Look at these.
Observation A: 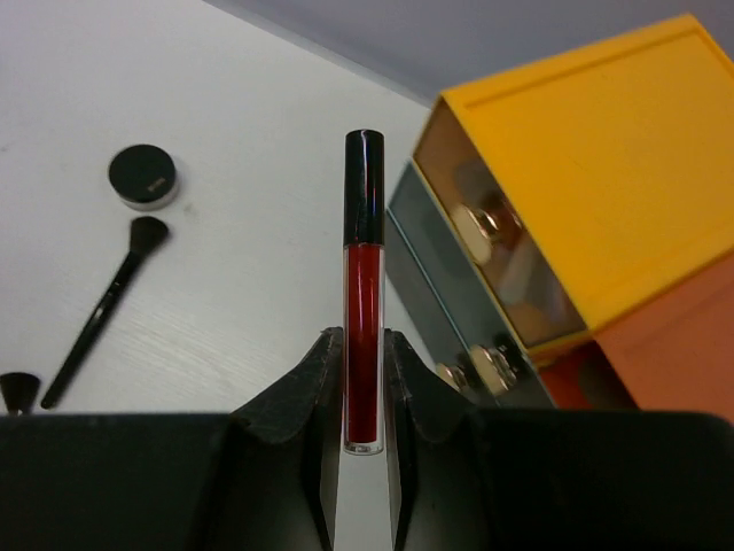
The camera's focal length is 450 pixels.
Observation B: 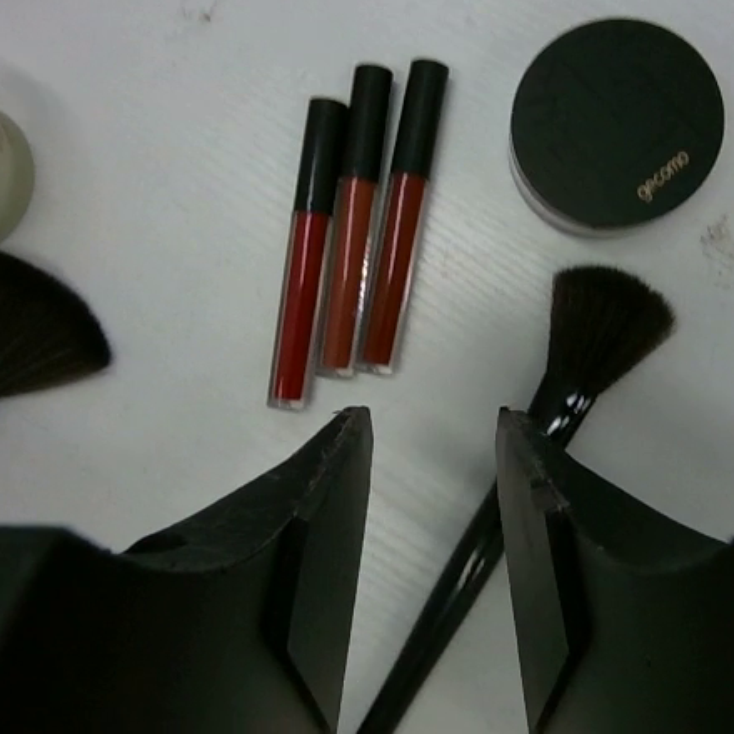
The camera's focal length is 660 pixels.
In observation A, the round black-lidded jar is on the left.
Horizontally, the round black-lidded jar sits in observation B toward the right.
